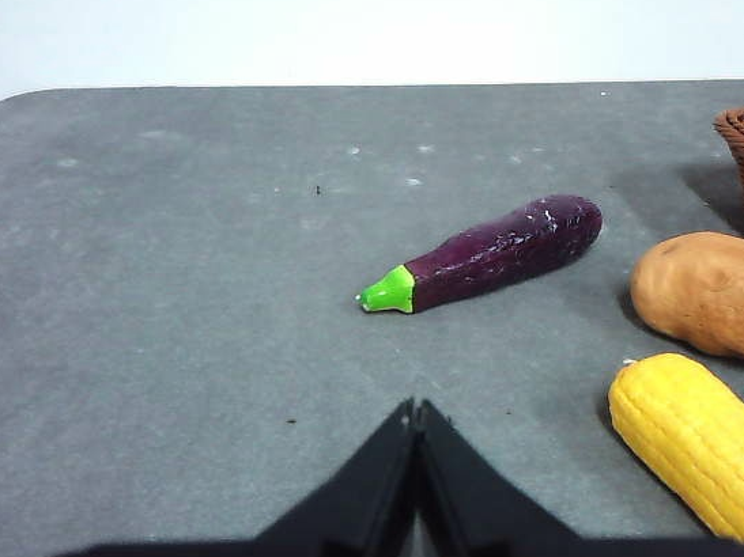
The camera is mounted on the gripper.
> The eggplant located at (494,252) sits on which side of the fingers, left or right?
Right
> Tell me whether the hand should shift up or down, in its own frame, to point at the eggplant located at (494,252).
Down
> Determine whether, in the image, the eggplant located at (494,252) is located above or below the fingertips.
Above
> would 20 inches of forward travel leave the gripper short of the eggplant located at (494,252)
Nope
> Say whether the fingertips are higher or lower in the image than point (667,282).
Lower
